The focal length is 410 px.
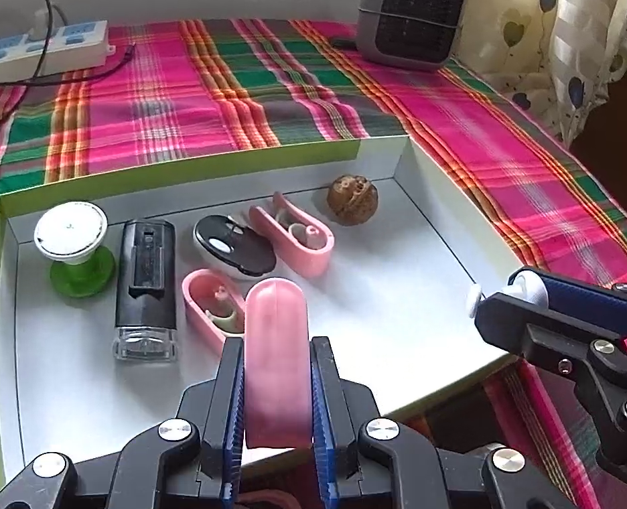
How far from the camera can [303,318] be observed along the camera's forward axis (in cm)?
11.4

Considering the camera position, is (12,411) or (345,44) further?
(345,44)

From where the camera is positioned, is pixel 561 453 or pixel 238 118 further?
pixel 238 118

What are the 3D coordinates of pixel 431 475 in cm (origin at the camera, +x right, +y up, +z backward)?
(2.2, -4.0, -6.6)

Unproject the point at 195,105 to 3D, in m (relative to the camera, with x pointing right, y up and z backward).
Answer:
(-0.088, 0.113, -0.289)

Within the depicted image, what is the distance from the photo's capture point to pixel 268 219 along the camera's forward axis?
0.658 feet

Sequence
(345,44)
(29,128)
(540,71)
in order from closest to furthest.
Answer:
(29,128) → (345,44) → (540,71)

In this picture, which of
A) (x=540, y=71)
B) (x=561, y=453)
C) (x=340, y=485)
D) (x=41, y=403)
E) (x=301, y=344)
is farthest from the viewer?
(x=540, y=71)

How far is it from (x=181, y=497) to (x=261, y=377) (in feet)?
0.136

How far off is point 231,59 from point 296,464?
35.9cm

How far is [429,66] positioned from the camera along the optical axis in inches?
16.75

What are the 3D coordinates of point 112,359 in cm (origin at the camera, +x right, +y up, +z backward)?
(-8.3, -4.5, -15.4)

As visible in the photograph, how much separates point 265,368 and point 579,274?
0.829 ft

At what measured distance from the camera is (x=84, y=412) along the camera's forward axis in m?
0.136

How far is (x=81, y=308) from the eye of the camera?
0.542ft

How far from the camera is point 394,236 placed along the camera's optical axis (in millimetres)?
236

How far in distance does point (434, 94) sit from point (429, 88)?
17 millimetres

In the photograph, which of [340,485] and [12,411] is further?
[12,411]

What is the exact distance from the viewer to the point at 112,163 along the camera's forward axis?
231mm

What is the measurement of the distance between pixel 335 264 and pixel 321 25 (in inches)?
15.94

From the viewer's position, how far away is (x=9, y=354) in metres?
0.135

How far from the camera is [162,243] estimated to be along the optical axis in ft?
0.575

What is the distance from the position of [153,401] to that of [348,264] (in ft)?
0.387
